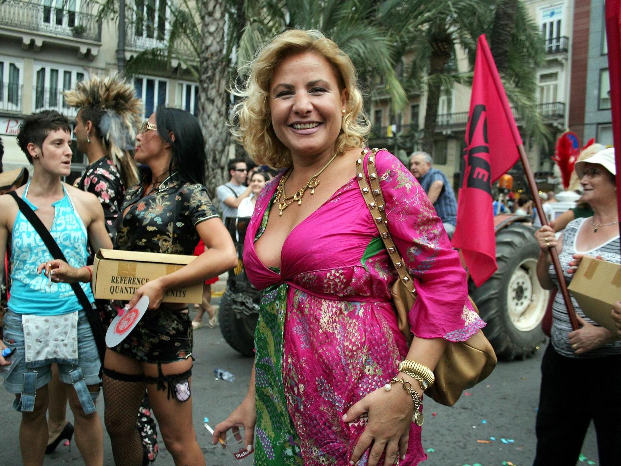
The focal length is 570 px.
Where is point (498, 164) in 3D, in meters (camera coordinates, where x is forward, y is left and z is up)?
(3.68, -1.21, 0.44)

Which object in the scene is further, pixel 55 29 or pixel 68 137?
pixel 55 29

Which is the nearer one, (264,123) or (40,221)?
(264,123)

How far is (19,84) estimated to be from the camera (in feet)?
78.1

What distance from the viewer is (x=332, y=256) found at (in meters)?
1.58

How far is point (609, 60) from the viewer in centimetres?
206

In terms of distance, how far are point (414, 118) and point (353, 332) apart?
37671mm

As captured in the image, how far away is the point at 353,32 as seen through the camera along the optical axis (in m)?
11.2

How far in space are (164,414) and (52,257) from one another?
96cm

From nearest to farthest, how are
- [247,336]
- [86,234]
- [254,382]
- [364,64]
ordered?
1. [254,382]
2. [86,234]
3. [247,336]
4. [364,64]

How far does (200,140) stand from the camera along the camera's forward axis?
2.80 meters

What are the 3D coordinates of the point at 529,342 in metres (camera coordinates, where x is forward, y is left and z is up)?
(5.71, -2.18, -1.09)

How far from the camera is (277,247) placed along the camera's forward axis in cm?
180

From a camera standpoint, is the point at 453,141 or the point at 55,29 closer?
the point at 55,29

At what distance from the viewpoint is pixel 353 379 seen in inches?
62.5

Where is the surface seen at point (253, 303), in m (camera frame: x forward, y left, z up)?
(4.99, 0.50, -0.62)

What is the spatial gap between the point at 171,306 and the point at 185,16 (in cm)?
1165

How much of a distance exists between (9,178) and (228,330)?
7.53 ft

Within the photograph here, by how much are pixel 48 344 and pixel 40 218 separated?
624 mm

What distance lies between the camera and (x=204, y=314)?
7.68 metres

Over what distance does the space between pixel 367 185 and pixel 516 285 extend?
464 centimetres

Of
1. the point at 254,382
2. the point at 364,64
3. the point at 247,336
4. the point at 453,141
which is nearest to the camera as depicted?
the point at 254,382

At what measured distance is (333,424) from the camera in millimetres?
1610
